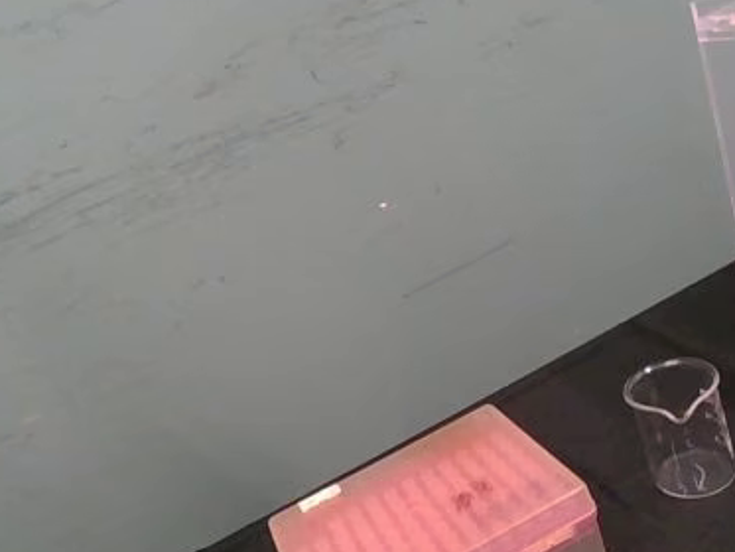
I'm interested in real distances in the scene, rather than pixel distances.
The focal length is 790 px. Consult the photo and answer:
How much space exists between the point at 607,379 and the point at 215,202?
336 mm

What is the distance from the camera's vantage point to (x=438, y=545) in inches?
11.66

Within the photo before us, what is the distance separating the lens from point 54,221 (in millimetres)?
589

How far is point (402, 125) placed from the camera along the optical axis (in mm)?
661

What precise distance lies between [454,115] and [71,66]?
305mm

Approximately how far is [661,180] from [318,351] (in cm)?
36.8

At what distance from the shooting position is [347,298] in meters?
0.682

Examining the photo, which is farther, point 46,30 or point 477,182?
point 477,182

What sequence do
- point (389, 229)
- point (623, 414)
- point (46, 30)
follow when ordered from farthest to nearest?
1. point (389, 229)
2. point (46, 30)
3. point (623, 414)

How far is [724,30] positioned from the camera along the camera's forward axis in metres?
0.305

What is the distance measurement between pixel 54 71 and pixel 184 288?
18.7cm

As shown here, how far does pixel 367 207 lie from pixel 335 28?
145mm

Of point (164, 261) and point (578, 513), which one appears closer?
point (578, 513)

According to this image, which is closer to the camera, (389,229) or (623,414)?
(623,414)

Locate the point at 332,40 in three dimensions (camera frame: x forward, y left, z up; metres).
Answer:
(0.627, 0.028, 0.185)

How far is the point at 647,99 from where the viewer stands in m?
0.730

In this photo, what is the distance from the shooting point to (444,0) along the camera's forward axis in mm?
648

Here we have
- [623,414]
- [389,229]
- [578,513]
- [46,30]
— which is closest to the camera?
[578,513]

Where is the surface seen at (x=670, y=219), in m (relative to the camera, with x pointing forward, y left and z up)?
(0.772, -0.297, 0.055)

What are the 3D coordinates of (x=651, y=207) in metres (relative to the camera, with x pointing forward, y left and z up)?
(0.762, -0.274, 0.065)

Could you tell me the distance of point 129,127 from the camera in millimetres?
592

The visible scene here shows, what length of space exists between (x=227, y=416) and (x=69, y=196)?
0.226 meters

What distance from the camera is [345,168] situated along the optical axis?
65.3 cm
